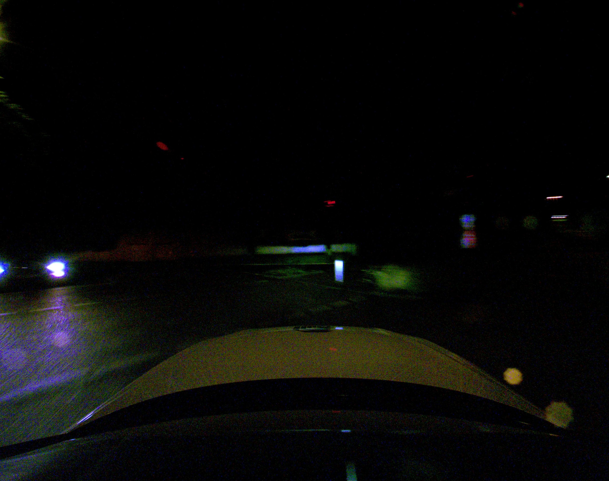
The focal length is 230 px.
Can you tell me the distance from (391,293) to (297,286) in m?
3.08

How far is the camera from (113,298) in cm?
664

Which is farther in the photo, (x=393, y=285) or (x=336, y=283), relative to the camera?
(x=336, y=283)

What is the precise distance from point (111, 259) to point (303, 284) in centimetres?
2868

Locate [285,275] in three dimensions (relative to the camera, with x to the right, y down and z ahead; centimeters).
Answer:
(-96, 150, 947)

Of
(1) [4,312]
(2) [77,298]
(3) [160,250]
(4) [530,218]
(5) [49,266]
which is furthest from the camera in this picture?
(4) [530,218]

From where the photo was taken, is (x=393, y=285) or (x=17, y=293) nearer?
(x=393, y=285)

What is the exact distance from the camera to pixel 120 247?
26.2 meters

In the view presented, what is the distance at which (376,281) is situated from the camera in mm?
8269

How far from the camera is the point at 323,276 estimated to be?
32.3ft

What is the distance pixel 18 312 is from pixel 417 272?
994cm

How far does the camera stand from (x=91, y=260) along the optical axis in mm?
25932

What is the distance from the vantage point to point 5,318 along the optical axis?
4.83 metres

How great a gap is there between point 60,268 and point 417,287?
12331 millimetres

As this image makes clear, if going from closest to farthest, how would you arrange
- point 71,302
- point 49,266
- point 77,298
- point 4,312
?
point 4,312
point 71,302
point 77,298
point 49,266

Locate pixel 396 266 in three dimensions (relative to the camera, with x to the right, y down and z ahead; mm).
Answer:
(2825, 871, 7385)

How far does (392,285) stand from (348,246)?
81.2ft

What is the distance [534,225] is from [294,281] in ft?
119

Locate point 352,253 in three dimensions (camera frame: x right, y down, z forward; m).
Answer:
(6.01, 1.90, 31.09)

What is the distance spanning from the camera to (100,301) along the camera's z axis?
621 centimetres

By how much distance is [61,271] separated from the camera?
8226 mm

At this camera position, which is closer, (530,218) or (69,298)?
(69,298)

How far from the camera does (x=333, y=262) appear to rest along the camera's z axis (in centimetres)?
1559
